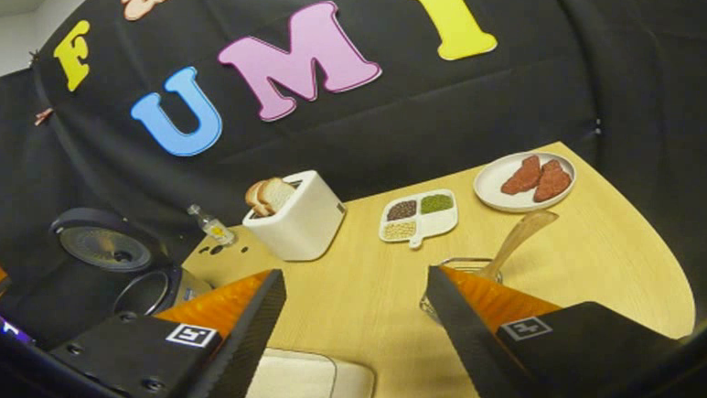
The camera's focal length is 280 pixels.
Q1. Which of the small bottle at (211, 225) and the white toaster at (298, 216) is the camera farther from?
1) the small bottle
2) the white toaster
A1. 1

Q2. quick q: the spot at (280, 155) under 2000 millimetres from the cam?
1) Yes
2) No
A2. 1

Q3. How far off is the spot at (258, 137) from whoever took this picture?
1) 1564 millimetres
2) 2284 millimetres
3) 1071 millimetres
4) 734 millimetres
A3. 4

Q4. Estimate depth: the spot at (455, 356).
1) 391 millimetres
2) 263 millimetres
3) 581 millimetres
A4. 2

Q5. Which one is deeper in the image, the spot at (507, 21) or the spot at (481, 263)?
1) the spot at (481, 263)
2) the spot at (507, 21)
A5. 2

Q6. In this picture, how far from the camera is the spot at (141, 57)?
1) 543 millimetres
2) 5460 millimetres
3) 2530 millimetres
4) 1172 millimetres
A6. 1

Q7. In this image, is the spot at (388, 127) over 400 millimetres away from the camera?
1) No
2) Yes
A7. 2

